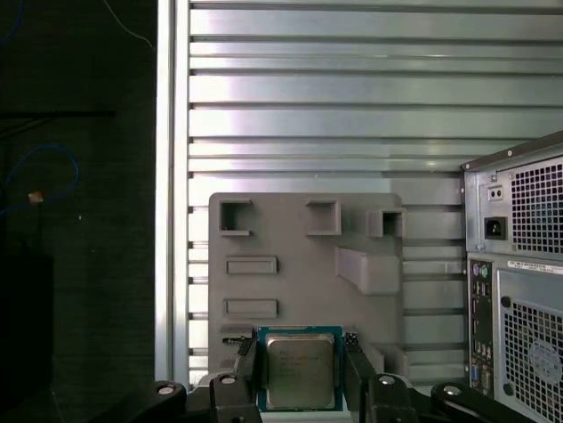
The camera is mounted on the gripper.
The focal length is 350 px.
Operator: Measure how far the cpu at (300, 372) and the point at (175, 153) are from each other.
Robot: Looks like 12.6 inches.
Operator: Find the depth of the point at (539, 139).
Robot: About 11.4 inches from the camera.
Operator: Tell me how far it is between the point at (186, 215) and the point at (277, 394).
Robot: Around 11.1 inches.
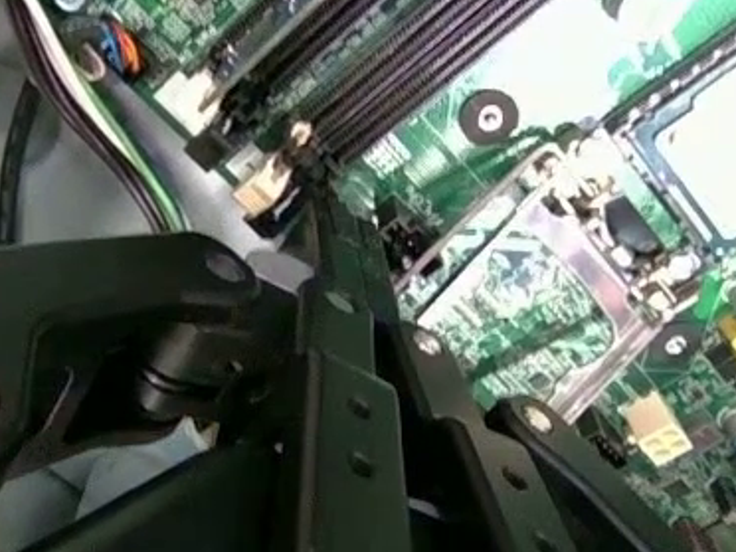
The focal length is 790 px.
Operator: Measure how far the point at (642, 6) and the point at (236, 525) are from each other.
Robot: Looks like 5.0 inches.
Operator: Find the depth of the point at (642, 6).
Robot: About 6.1 inches from the camera.
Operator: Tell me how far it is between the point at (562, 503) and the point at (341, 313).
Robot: Around 1.6 inches.
